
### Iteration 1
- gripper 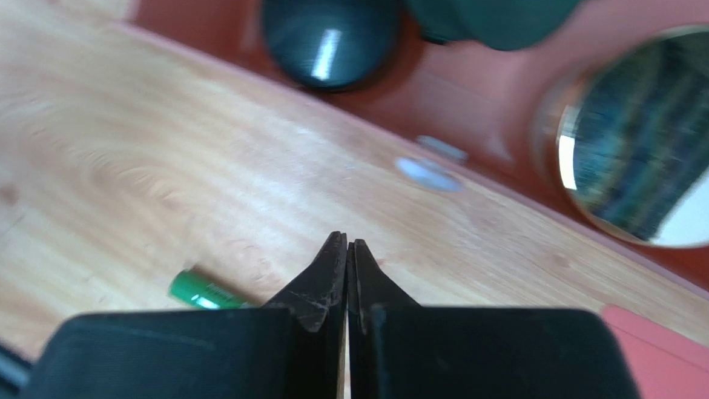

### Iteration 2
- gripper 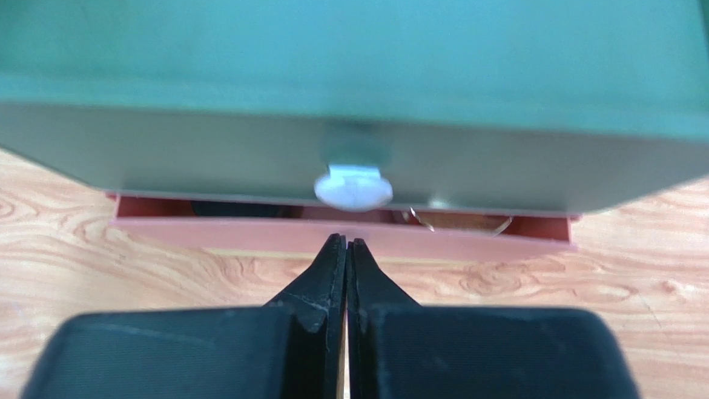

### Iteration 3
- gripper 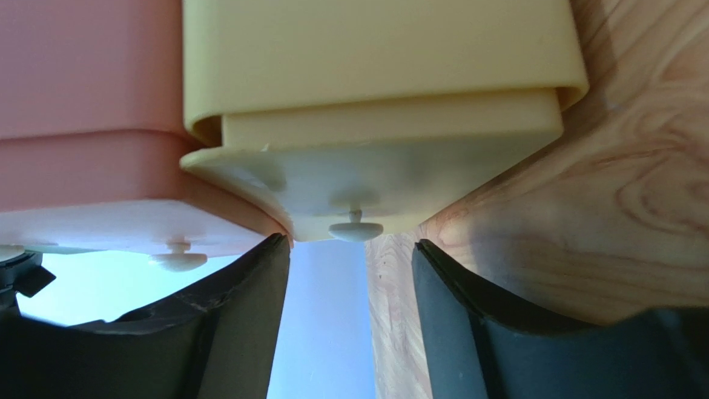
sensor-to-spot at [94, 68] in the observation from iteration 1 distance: 25.0 centimetres.
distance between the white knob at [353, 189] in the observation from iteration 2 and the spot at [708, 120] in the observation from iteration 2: 8.6 centimetres.
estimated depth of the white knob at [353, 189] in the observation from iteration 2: 11.2 centimetres.
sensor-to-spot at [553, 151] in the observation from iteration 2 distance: 9.5 centimetres.
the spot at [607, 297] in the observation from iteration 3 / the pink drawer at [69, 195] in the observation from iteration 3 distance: 9.9 centimetres.
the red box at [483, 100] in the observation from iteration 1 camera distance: 21.4 centimetres.
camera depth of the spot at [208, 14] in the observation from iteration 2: 9.0 centimetres.
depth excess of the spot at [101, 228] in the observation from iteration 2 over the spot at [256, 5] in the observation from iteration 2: 18.9 centimetres.
